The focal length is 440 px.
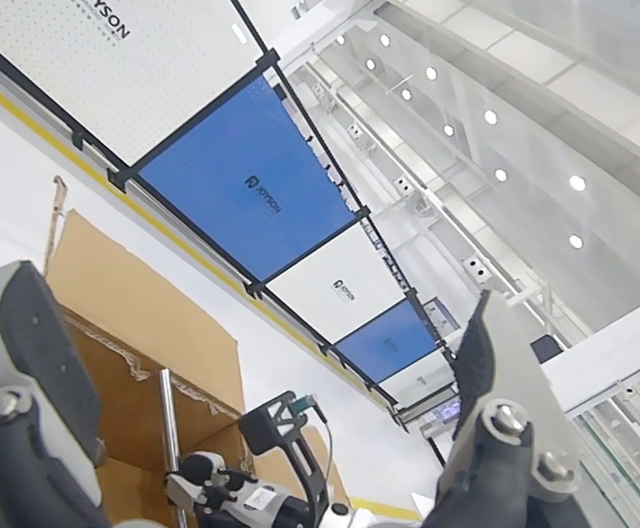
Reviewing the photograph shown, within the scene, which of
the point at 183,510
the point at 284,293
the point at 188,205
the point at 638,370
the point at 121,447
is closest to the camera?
the point at 183,510

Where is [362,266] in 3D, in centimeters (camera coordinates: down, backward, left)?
(2.7, -401.9, -37.7)

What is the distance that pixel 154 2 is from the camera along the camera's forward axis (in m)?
1.970

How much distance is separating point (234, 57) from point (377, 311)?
2978 millimetres

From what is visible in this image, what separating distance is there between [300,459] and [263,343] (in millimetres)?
2971

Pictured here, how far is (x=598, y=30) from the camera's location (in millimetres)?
7582

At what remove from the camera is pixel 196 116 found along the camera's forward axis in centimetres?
245.8

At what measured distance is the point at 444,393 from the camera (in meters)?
6.427

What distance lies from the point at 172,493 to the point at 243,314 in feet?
9.528

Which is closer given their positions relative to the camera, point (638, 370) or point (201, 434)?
point (201, 434)

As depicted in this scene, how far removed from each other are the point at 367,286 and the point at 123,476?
3.779 metres

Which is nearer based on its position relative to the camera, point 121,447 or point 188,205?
point 121,447

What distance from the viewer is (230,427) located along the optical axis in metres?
0.547

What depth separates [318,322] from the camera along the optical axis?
4.365m

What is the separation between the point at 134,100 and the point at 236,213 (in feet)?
3.460

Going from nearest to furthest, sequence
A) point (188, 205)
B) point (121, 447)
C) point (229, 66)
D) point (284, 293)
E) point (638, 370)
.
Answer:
point (121, 447) < point (229, 66) < point (188, 205) < point (284, 293) < point (638, 370)

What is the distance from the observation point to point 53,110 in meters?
2.103

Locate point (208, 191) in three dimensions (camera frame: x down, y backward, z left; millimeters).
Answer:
(-482, -2852, 727)

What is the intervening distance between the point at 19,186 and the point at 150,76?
919 mm

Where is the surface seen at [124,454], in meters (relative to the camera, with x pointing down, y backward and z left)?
(0.244, -0.525, 0.248)

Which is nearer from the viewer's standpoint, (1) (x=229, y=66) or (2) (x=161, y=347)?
(2) (x=161, y=347)

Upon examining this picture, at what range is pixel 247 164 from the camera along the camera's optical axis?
9.260ft

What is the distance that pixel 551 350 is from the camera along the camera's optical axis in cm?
735.3
